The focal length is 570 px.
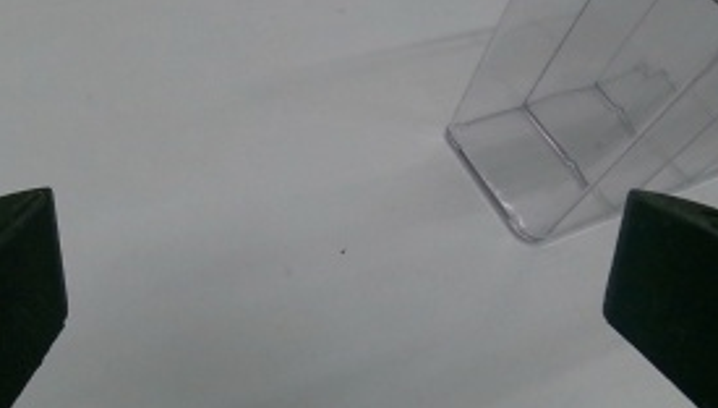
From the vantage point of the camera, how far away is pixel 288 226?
0.20 m

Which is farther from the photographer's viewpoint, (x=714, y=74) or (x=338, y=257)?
(x=338, y=257)

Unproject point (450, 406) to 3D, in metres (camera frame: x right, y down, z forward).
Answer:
(0.027, 0.061, 0.175)

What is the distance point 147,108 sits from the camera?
8.43 inches

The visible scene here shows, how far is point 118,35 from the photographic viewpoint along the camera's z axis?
23.3 centimetres

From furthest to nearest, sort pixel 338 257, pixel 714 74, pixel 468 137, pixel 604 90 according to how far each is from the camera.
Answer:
pixel 468 137 → pixel 338 257 → pixel 604 90 → pixel 714 74

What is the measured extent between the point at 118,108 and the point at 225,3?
7.8cm

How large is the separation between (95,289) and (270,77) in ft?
0.37

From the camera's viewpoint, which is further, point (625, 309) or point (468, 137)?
point (468, 137)

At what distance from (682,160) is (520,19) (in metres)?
0.08

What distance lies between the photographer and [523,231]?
21.4 cm

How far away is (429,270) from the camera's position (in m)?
0.20

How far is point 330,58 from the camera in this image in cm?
24.9

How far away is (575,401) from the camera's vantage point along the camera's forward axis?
18.4 cm

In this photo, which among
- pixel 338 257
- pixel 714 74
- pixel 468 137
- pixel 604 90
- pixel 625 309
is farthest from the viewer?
pixel 468 137

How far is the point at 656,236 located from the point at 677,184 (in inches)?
6.47

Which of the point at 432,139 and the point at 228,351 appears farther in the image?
the point at 432,139

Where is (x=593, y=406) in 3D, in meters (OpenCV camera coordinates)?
(0.073, 0.063, 0.185)

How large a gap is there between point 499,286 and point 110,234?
134mm

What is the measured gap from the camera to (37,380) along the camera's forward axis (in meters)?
0.15

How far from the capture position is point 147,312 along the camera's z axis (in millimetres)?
170

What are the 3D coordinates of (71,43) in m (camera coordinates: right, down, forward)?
(-0.120, -0.067, 0.225)

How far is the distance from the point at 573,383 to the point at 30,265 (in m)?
0.17
